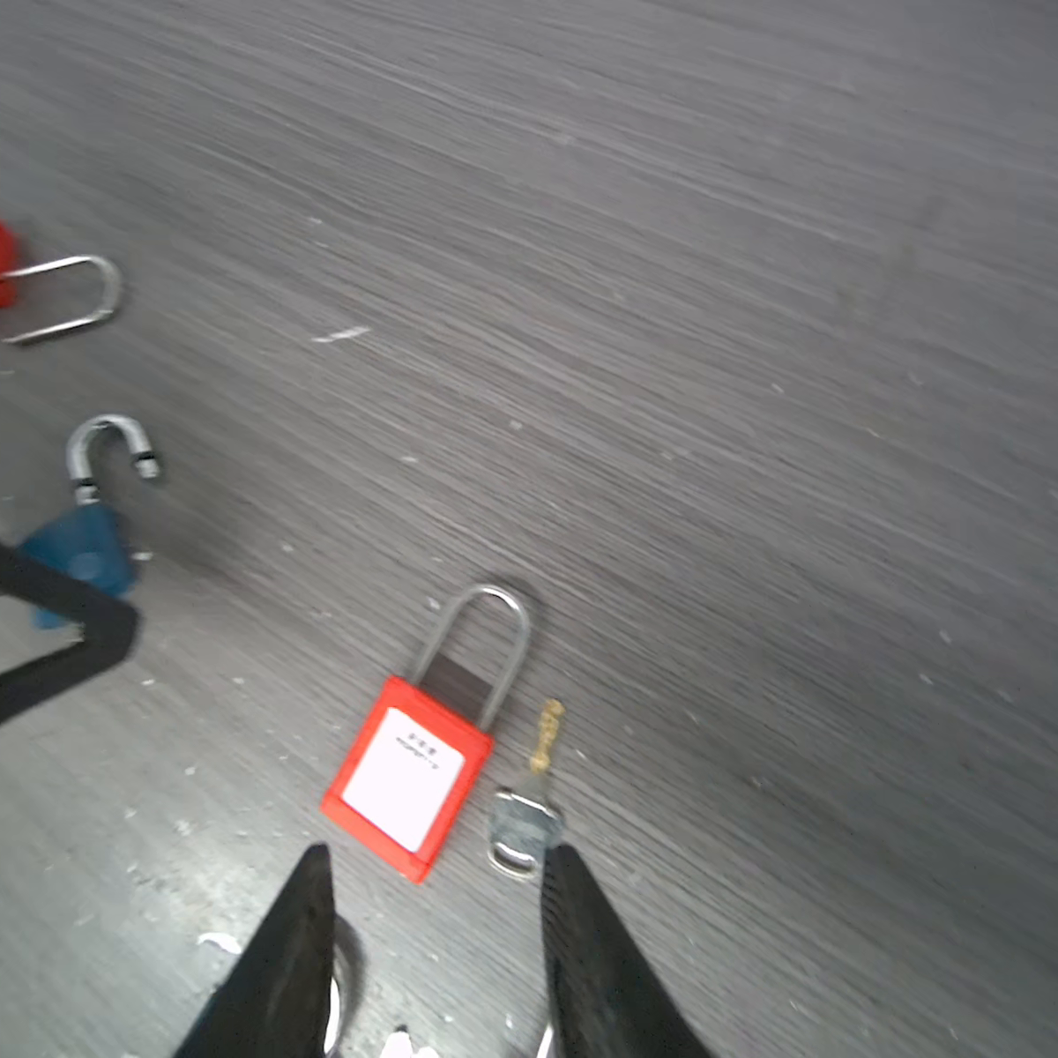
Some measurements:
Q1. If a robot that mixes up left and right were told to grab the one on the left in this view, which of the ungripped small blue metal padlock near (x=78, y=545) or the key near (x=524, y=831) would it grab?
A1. the key

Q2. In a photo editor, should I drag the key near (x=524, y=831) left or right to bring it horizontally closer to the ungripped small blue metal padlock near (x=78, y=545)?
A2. left

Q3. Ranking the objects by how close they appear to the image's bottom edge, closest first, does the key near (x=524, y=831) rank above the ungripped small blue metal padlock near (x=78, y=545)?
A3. yes

